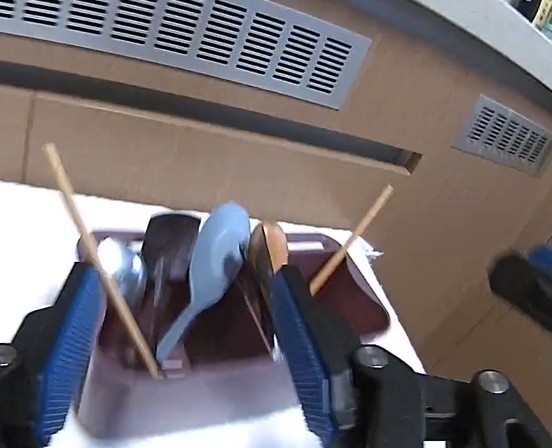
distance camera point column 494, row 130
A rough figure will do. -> 54cm
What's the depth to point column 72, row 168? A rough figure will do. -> 37cm
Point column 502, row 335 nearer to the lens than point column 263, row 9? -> nope
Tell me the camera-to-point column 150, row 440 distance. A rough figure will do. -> 25cm
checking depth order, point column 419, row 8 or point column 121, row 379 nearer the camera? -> point column 121, row 379
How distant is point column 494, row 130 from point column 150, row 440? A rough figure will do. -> 55cm
